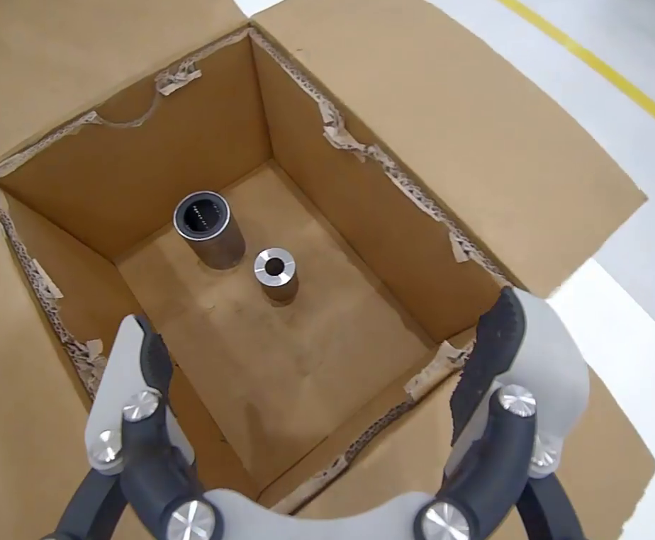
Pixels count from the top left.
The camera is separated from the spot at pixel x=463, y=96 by 24.1 centimeters.
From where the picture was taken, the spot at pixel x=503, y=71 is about 24.5 centimeters away.
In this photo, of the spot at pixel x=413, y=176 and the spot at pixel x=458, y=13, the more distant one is the spot at pixel x=458, y=13.
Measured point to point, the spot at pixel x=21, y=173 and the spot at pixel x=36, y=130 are 3.3 centimeters apart.
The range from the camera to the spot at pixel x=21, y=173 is 24.0 centimeters.
